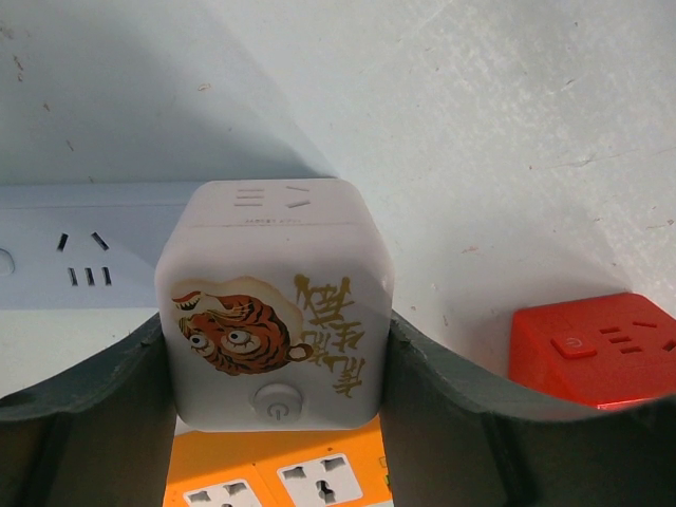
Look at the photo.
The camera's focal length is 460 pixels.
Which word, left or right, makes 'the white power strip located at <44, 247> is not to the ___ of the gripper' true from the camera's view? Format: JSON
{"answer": "right"}
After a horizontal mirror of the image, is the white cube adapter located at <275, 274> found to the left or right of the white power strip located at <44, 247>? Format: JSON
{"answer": "left"}
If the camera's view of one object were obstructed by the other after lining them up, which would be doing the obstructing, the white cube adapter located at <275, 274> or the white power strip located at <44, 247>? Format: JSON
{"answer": "the white cube adapter"}
